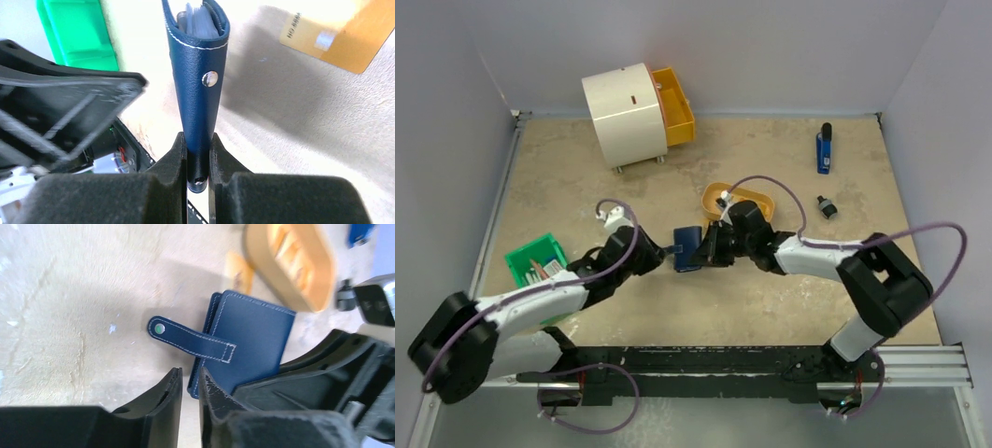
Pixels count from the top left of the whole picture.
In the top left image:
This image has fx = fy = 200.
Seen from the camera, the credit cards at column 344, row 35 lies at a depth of 11.1 centimetres.
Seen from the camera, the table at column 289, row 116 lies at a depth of 14.9 centimetres.
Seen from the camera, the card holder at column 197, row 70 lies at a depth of 7.5 centimetres.
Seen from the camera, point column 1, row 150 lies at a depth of 14.2 centimetres.
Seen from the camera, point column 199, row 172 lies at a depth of 9.8 centimetres.
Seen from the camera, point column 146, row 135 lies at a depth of 35.5 centimetres.
